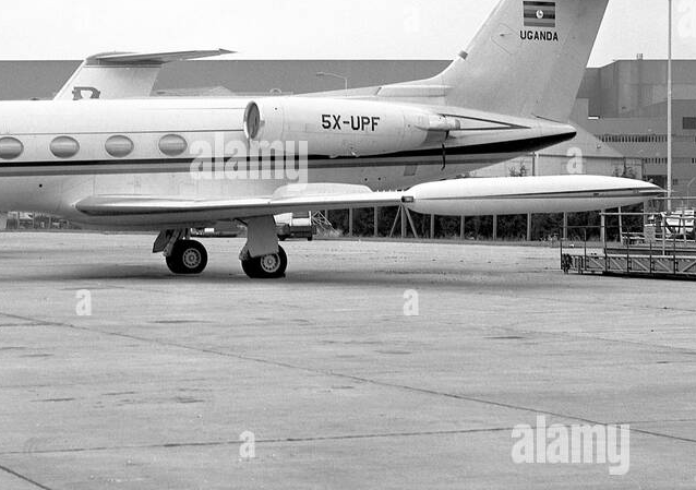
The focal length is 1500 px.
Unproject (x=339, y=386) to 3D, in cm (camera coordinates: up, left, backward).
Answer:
(-114, 7, -1213)

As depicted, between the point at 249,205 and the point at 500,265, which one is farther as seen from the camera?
the point at 500,265

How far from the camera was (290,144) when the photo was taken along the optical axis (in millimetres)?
28628

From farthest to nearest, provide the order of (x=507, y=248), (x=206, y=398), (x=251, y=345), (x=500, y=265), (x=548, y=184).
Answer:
(x=507, y=248) → (x=500, y=265) → (x=548, y=184) → (x=251, y=345) → (x=206, y=398)

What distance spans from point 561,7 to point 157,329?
48.7 ft

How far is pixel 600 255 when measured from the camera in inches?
1311

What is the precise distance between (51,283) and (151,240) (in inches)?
1450

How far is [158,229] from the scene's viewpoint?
2923 centimetres

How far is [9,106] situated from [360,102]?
22.2ft

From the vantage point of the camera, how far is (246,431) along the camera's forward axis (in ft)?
32.1

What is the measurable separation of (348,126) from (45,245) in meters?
25.6

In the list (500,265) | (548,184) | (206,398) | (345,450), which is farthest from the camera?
(500,265)

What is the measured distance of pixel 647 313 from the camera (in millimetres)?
20220

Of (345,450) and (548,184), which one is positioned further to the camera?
(548,184)

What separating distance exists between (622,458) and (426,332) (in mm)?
8322

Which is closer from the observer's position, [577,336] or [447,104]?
[577,336]

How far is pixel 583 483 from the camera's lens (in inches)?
320

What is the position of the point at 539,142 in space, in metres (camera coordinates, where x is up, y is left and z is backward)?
(2.00, -3.72, -29.56)

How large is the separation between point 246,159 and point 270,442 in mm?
20097

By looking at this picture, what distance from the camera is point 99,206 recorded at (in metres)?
27.7

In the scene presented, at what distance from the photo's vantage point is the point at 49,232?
75.1 m

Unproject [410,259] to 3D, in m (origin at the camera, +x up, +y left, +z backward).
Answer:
(-0.36, -1.60, -38.74)

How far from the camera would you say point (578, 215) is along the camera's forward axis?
64.4 metres
